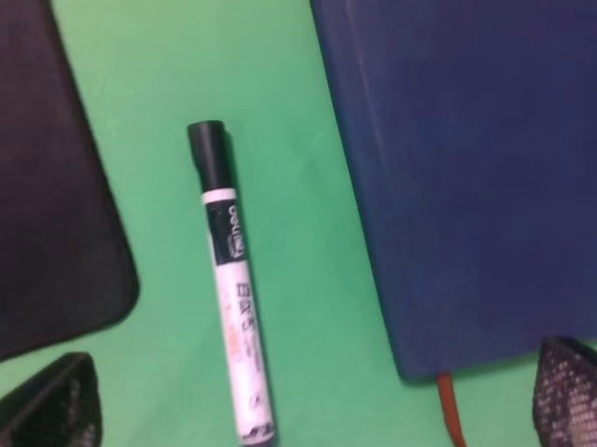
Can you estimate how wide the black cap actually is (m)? 0.015
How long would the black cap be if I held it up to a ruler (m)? 0.031
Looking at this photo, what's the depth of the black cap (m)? 0.252
